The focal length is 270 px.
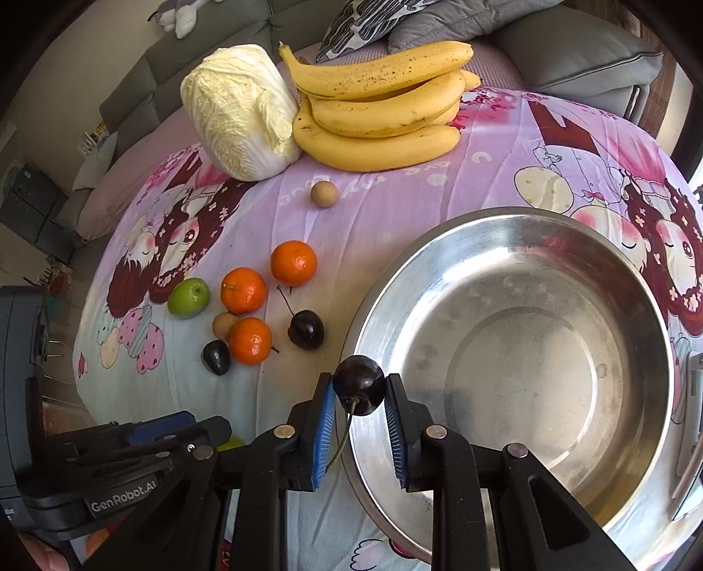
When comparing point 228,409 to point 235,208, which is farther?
point 235,208

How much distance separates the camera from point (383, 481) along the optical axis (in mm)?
130

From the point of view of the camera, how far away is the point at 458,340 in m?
0.17

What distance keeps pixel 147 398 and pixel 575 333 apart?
0.41m

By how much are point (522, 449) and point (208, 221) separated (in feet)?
1.18

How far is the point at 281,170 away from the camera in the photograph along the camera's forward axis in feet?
0.89

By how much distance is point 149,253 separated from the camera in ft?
1.03

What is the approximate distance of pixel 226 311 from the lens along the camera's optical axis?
0.23 metres

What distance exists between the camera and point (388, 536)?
0.11 meters

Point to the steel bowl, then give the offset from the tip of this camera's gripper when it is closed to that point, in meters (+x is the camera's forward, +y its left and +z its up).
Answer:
(518, 229), offset (0.025, -0.110, 0.092)

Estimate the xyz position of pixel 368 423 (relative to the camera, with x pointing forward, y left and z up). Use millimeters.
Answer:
(146, -7, -65)

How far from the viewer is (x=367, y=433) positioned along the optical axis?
142 mm

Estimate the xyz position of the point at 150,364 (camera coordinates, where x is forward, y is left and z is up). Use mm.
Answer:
(239, 237, -63)

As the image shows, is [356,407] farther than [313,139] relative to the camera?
No

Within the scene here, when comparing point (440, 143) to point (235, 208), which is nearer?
point (440, 143)

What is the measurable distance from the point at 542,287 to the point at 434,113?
0.578ft

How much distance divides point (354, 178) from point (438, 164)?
0.270 ft

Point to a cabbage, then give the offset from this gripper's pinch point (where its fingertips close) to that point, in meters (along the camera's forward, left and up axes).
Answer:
[241,114], offset (0.047, 0.103, 0.208)

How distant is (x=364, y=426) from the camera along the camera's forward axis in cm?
14.3
